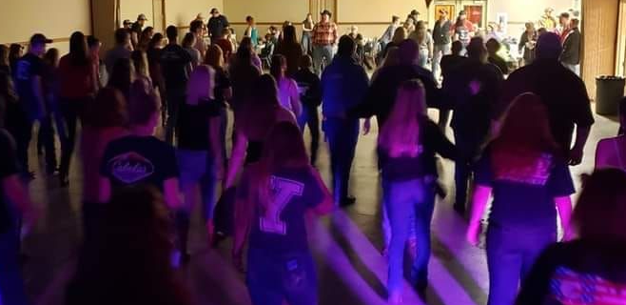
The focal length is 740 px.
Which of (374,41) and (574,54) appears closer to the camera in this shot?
(574,54)

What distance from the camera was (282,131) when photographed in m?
2.93

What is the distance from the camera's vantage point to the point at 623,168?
373cm

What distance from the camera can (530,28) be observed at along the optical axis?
15.7m

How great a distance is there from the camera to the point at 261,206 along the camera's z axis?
2.95 m

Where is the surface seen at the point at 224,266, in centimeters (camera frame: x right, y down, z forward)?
(-61, 79, 511)

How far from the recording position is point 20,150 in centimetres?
690

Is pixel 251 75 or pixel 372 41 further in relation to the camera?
pixel 372 41

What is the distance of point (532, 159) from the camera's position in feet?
10.7

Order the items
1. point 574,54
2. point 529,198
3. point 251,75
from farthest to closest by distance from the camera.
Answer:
1. point 574,54
2. point 251,75
3. point 529,198

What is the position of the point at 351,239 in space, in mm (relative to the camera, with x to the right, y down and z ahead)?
(289, 666, 5725)

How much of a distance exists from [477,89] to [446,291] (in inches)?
77.2

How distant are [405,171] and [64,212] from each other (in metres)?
3.49

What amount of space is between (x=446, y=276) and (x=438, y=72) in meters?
11.6

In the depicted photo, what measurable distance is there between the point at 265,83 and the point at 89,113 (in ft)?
3.24

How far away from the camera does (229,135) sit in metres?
9.97

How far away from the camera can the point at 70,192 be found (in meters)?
6.98

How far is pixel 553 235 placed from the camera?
3340 millimetres

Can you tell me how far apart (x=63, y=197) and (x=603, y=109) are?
8820mm

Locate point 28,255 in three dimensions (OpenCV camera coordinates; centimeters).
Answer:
(-205, 74, 517)

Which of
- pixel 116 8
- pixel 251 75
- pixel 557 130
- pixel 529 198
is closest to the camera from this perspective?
pixel 529 198

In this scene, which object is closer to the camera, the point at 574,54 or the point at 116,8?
the point at 574,54

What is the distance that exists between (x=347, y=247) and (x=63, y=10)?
1130 cm
